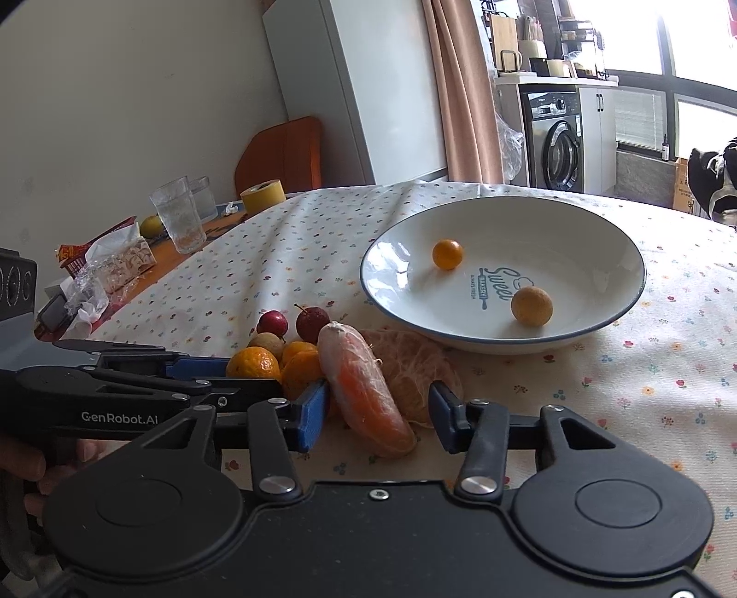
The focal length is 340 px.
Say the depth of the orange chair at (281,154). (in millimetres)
About 1161 mm.

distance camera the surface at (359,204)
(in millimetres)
About 498 mm.

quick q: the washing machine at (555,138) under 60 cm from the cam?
Nope.

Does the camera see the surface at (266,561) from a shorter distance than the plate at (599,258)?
Yep.

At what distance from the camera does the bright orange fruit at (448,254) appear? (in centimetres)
About 27.2 cm.

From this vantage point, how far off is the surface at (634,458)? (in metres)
About 0.053 m.

